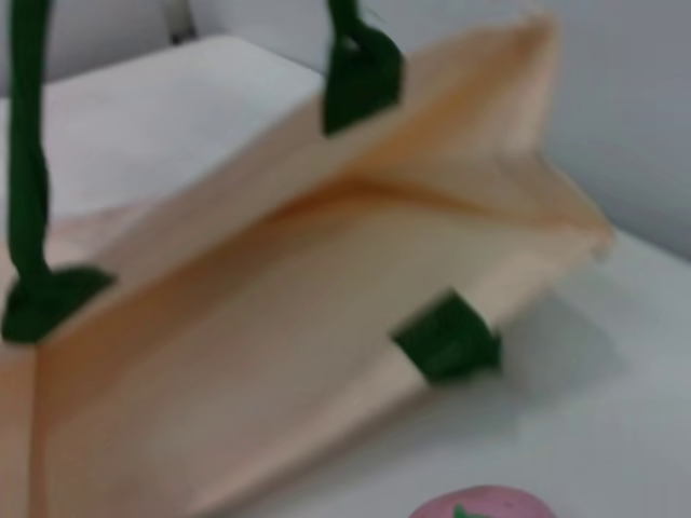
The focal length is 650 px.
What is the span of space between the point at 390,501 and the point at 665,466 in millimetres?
117

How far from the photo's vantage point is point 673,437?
291 mm

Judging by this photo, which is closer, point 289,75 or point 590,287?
point 590,287

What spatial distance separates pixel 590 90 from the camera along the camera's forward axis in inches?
17.69

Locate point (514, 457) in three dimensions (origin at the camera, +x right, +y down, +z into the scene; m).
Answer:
(0.072, 0.087, 0.292)

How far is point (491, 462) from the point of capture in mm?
291

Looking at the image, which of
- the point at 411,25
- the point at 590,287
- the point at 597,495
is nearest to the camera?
the point at 597,495

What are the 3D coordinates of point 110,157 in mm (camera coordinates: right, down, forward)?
(-233, -100, 633)

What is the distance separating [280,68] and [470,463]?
23.63 inches

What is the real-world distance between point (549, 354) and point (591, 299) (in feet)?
0.18

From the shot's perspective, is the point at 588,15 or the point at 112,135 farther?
the point at 112,135

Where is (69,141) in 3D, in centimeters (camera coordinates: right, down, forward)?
(-28.9, -12.1, 67.4)

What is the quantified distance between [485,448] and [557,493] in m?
0.04

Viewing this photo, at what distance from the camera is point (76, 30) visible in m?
0.87

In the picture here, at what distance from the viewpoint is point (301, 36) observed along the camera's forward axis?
2.469ft

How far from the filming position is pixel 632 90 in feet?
1.39

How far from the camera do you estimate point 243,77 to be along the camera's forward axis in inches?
30.30

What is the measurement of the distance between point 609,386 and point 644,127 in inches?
7.73

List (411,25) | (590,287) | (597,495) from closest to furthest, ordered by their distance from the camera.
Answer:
(597,495) → (590,287) → (411,25)

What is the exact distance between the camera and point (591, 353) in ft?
1.11

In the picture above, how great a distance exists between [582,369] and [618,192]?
0.19m

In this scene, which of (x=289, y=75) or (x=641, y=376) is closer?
(x=641, y=376)

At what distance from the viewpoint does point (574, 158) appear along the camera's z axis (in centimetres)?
48.6
